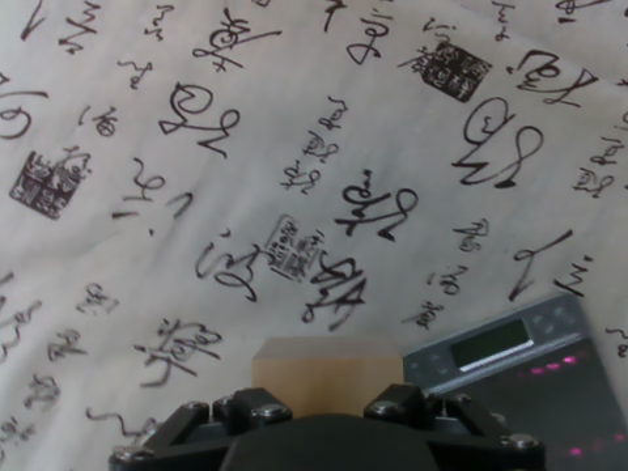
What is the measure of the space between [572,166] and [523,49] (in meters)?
0.074

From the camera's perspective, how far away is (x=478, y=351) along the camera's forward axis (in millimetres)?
310

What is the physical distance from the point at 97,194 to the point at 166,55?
84mm

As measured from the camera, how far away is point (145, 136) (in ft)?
1.070

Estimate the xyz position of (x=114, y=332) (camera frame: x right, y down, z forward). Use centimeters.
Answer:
(-10.8, 5.3, 32.6)

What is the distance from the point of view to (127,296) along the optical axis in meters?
0.326

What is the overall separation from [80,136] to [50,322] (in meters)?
0.101

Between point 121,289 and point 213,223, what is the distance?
0.202 ft

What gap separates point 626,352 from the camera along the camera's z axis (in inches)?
12.53

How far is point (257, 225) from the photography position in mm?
324

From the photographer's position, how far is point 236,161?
325 mm

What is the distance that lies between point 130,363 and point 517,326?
20.9cm

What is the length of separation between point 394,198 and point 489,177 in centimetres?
5.4

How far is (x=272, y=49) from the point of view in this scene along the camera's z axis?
0.325 metres

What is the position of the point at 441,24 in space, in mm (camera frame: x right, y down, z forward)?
(63, -105, 291)

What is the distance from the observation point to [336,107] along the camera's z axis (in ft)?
1.063

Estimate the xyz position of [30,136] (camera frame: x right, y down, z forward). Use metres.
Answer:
(-0.153, -0.053, 0.327)

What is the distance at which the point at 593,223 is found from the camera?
1.047 feet
